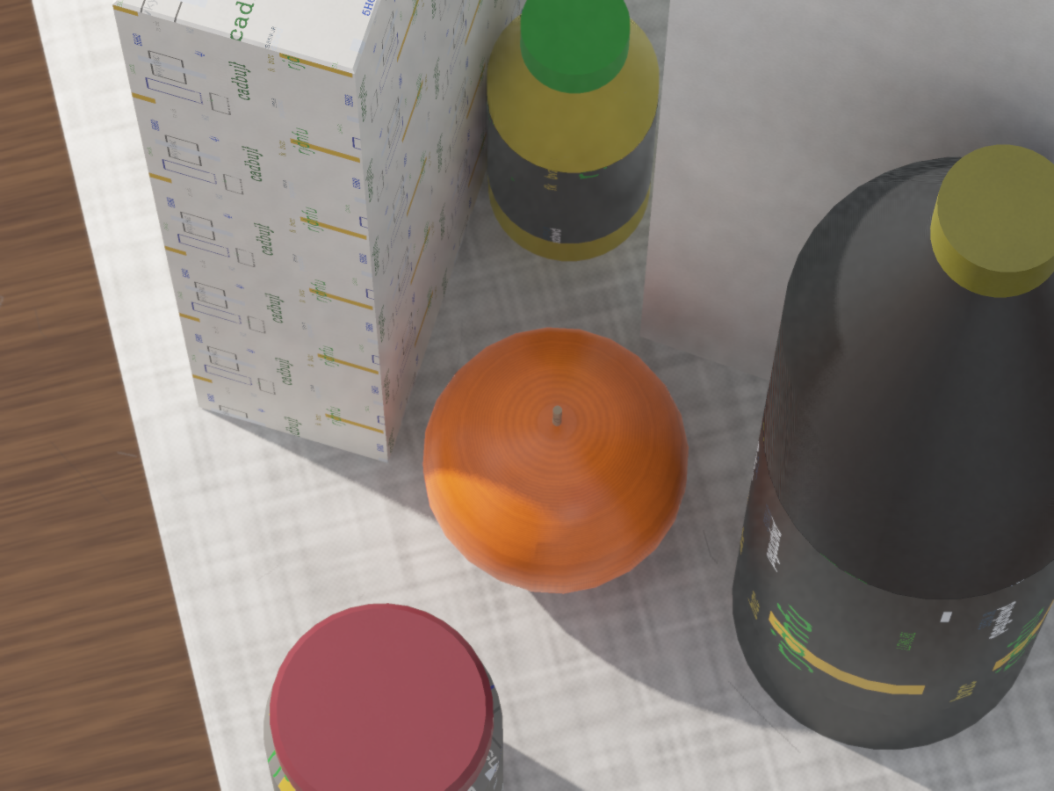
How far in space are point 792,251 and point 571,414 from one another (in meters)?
0.08

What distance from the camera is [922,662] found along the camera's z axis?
1108 millimetres

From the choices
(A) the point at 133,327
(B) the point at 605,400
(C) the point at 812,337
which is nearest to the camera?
(C) the point at 812,337

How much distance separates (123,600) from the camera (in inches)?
80.05

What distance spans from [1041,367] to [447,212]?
281mm

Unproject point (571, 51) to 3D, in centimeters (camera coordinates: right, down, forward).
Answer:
(1.2, -9.3, 113.9)

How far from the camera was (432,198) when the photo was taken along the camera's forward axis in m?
1.15

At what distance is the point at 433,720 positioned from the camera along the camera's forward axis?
109.2 cm

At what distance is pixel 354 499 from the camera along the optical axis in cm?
122.1

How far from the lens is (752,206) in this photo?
1.11m

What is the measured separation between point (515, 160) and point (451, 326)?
0.07 metres

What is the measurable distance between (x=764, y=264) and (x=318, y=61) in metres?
0.23

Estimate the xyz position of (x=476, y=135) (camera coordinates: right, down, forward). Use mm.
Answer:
(-15, -75, 1207)

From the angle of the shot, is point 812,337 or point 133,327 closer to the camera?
point 812,337

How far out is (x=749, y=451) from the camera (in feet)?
4.03

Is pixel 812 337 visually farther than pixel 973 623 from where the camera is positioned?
No

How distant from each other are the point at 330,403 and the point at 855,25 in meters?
0.26

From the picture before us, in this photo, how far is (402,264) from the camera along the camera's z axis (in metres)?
1.13

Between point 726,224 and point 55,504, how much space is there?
965 millimetres

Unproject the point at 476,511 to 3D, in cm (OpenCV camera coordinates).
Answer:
(-1.4, 3.2, 116.2)

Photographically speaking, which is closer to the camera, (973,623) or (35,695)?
(973,623)

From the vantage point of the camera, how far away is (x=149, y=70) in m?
0.99

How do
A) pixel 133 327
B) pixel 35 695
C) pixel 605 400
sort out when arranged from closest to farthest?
pixel 605 400 → pixel 133 327 → pixel 35 695
